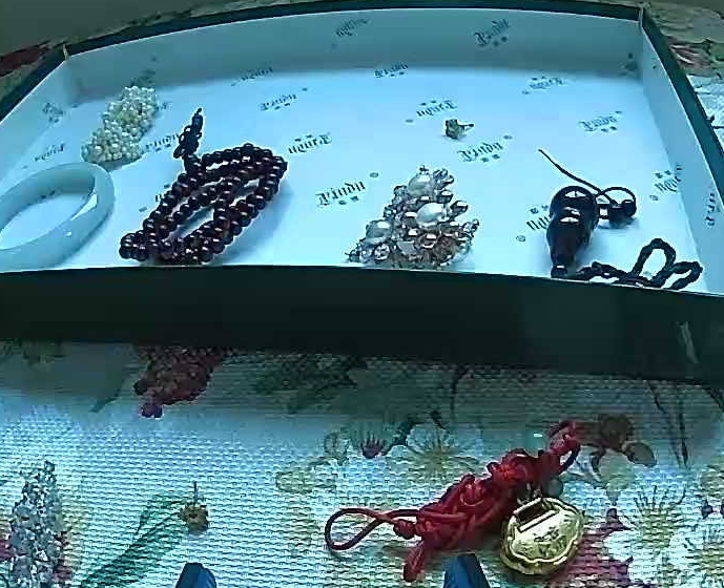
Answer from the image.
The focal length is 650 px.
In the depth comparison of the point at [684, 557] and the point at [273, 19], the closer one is the point at [684, 557].
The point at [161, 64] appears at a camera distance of 34.7 cm.
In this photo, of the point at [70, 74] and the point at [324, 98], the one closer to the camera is the point at [324, 98].
